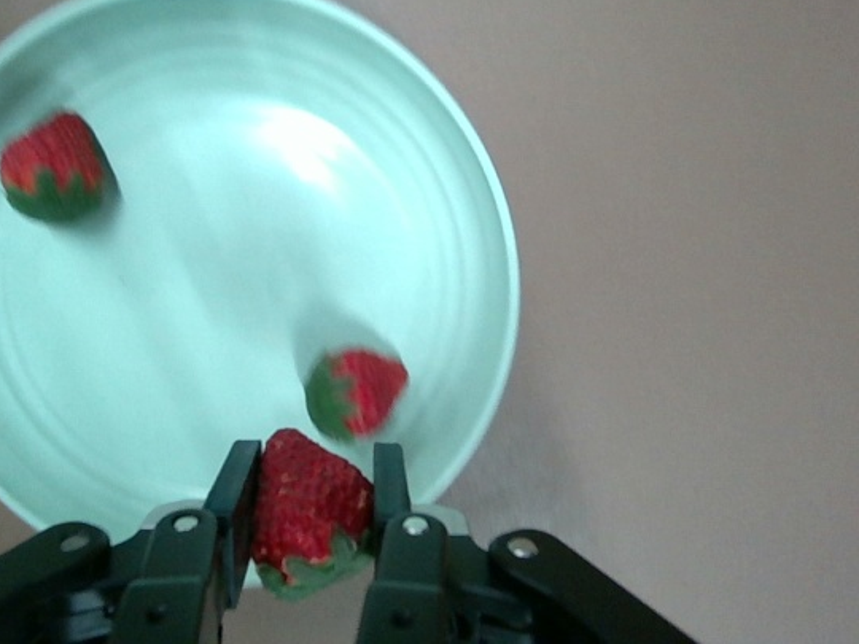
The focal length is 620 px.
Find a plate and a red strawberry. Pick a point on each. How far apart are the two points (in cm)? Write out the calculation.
Plate: pixel (306, 207), depth ≈ 21.5 cm
Red strawberry: pixel (315, 500), depth ≈ 13.2 cm
Difference across the image ≈ 7.2 cm
Depth difference = 21.5 - 13.2 = 8.3 cm
Distance = √(difference across the image² + depth difference²) = √(7.2² + 8.3²) = 11.0 cm
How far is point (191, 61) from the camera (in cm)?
20.3
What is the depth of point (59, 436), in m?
0.218
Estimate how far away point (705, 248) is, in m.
0.224
